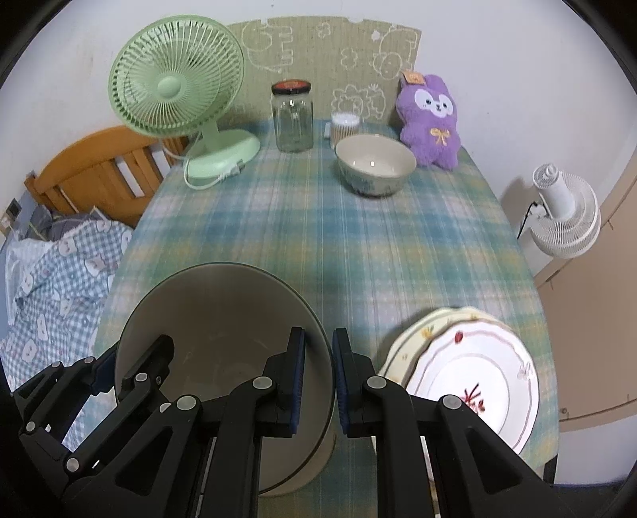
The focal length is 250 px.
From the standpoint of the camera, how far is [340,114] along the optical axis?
406 mm

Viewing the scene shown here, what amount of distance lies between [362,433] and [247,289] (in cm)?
10.1

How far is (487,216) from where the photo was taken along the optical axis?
0.37m

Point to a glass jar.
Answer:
(292, 116)

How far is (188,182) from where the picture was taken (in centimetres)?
41.5

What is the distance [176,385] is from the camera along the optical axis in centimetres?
13.5

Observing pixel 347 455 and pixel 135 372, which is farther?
pixel 347 455

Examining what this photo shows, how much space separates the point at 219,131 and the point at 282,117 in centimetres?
25.4

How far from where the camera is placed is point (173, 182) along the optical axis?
41.9cm

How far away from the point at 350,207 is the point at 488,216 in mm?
272

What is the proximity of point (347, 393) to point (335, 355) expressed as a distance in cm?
2.9

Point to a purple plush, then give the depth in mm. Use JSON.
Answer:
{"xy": [431, 119], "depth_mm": 373}

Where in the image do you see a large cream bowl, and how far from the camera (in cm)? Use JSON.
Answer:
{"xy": [223, 318], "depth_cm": 15.3}

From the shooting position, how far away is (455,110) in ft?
1.24

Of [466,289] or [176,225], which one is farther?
[176,225]

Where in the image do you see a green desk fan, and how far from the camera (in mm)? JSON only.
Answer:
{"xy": [179, 99], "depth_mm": 243}

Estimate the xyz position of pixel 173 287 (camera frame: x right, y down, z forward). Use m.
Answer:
(-0.087, 0.009, 0.131)

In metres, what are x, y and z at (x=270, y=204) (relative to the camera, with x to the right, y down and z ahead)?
(-0.074, -0.109, 0.376)

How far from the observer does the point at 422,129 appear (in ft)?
1.28

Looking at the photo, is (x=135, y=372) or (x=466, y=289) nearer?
(x=135, y=372)

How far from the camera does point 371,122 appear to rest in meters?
0.51

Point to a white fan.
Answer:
[565,210]
